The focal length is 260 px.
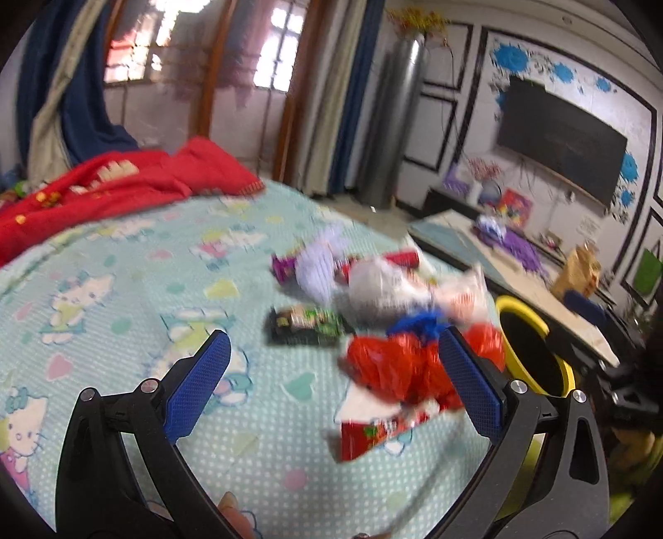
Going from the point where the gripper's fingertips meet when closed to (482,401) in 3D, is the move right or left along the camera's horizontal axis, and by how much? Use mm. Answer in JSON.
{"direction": "right", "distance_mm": 49}

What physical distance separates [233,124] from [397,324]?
6.394 feet

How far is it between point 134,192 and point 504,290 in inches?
42.87

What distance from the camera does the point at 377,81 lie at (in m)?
2.043

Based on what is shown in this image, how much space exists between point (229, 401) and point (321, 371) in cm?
8.2

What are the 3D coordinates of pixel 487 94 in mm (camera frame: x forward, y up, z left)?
(1659, 1591, -1463)

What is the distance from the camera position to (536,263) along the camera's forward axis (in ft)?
3.115

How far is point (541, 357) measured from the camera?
40.9cm

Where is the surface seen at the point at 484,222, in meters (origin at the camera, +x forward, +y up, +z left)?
(1.076, 0.206, -0.748)

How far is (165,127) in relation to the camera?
4.053ft

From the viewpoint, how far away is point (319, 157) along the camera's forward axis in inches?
79.35

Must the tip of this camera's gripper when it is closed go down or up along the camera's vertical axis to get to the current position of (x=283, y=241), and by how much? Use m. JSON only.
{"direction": "up", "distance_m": 0.070}

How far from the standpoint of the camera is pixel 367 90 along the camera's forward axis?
2035 mm

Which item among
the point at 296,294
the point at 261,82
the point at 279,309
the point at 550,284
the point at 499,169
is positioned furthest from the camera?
the point at 499,169

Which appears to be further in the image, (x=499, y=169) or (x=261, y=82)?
(x=499, y=169)

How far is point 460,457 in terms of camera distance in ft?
0.462

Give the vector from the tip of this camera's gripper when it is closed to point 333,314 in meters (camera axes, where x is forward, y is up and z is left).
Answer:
(0.133, -0.017, -0.003)

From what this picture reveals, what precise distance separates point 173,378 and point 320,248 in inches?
9.61

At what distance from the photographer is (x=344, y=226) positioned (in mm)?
482

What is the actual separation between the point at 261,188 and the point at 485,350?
0.510m

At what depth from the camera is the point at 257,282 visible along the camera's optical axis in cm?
28.9

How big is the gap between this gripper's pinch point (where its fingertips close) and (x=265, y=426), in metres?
0.094

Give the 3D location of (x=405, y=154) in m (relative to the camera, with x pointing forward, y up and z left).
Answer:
(2.439, 1.150, -0.784)

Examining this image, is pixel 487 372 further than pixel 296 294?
No

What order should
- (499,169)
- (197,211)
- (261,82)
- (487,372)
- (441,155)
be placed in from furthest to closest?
(441,155) > (499,169) > (261,82) > (197,211) > (487,372)

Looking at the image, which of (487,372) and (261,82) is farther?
(261,82)

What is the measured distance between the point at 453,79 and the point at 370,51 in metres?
0.891
